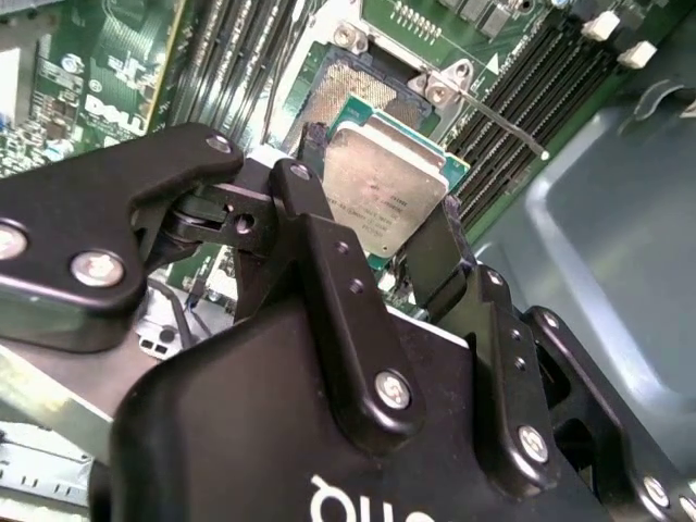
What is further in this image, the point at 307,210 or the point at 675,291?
the point at 675,291

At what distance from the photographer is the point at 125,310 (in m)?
0.061

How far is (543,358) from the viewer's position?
117 millimetres

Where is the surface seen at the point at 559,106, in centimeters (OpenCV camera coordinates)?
(9.4, -6.7, 18.7)

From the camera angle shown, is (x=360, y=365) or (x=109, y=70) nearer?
(x=360, y=365)

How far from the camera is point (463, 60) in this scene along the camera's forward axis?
178 mm

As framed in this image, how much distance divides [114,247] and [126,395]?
0.073 feet

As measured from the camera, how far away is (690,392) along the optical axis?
11.2cm

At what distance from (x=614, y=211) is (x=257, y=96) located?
0.508 ft

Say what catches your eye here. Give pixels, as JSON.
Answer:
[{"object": "thin metal lever", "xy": [507, 128]}]

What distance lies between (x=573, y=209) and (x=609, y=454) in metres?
0.122

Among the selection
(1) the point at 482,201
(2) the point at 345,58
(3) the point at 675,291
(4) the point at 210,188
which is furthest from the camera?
(1) the point at 482,201

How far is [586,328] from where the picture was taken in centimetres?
15.1

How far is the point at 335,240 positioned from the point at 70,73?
0.567ft

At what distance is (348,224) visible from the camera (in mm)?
155

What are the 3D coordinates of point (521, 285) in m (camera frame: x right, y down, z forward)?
(0.078, 0.012, 0.191)

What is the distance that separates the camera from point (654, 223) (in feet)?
0.482

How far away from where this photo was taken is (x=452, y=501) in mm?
64
